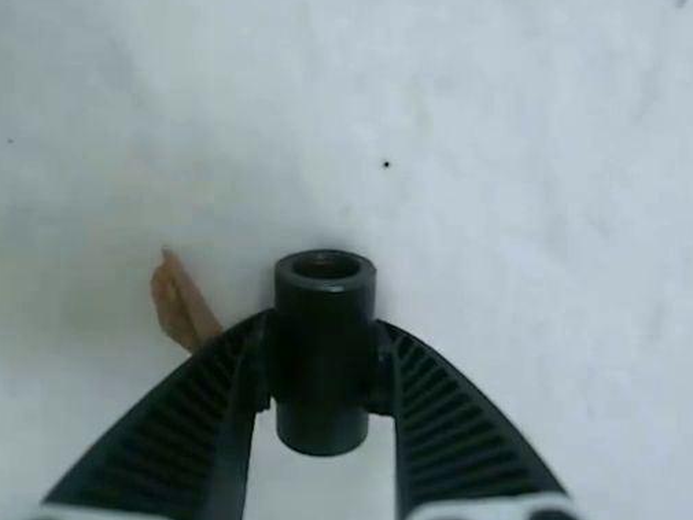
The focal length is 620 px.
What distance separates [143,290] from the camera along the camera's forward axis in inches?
4.58

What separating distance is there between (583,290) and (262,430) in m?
0.070

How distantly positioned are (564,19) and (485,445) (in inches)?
2.58

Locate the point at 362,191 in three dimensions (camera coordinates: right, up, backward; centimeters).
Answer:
(0.3, 1.2, -10.8)

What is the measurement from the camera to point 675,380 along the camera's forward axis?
123mm

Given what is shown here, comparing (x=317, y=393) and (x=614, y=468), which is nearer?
(x=317, y=393)

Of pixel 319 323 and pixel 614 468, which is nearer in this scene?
pixel 319 323

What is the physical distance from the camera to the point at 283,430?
118mm

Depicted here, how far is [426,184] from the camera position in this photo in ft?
0.351

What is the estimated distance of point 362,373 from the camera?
0.111 meters

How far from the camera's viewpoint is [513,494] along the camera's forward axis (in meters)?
0.081

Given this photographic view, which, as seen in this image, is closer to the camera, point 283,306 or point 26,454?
point 283,306

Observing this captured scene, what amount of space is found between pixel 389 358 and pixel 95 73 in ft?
0.224

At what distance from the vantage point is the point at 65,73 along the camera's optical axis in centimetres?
10.0

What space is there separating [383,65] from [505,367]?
63 mm

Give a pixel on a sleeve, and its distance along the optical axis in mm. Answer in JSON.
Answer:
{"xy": [324, 295], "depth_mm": 102}

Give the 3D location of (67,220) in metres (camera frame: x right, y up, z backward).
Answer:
(-0.050, 0.007, -0.111)

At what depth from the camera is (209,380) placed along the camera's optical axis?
0.102 metres
